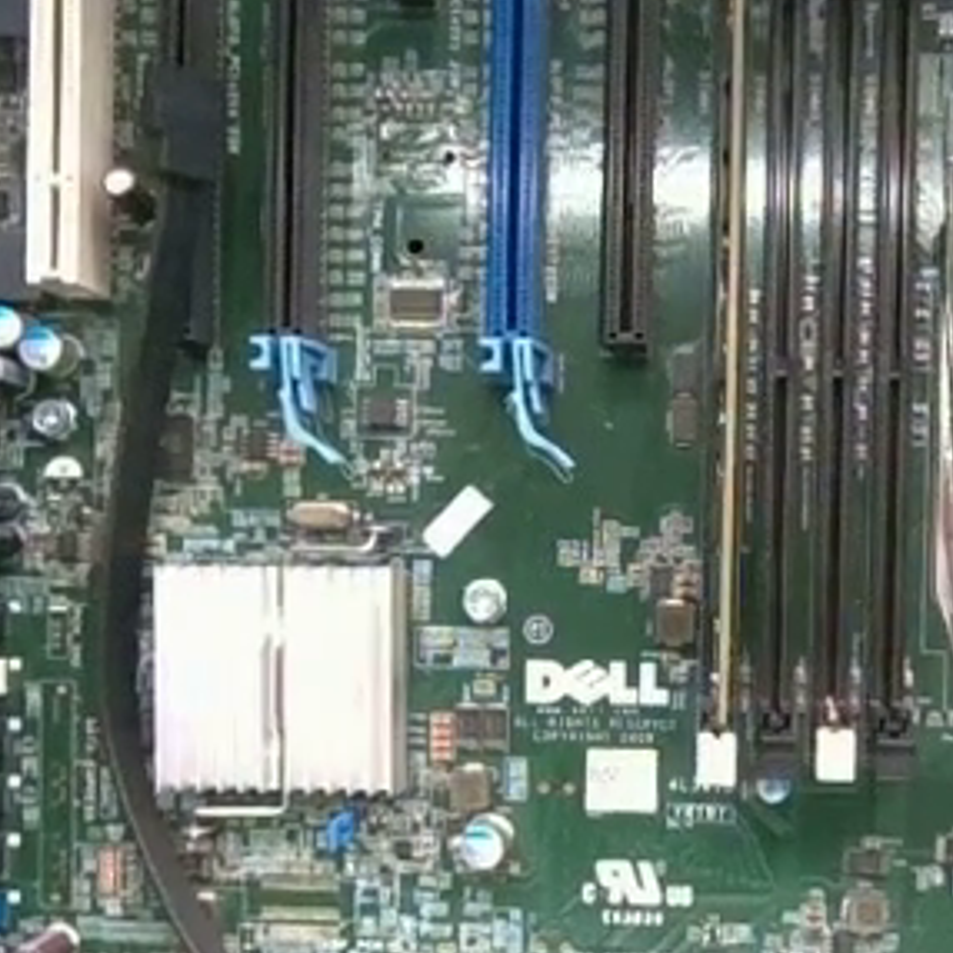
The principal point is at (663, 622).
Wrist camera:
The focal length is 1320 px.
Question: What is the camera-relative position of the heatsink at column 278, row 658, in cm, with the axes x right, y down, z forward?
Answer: -7.0, 0.6, 24.0

